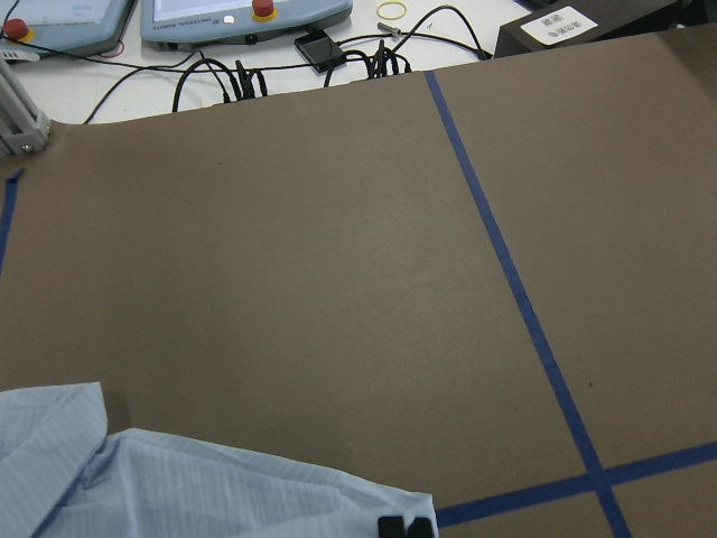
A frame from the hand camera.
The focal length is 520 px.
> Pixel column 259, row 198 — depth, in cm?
About 44.6 cm from the camera.
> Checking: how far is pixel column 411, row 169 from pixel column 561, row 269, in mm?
Estimated: 152 mm.
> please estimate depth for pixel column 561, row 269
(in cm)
Around 39.8 cm.
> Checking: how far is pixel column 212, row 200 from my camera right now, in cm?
Roughly 44.7 cm.
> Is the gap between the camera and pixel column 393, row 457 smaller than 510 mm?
yes
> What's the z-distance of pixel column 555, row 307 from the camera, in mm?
That's 380 mm.
